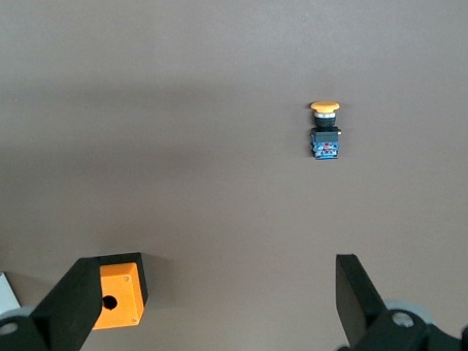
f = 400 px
Should the TCP slide left or right to align with the yellow-capped button near (326, 105)? -> right
how far in front of the tool tip is the yellow-capped button near (326, 105), along the approach
I need it in cm. Round it. -> 38 centimetres
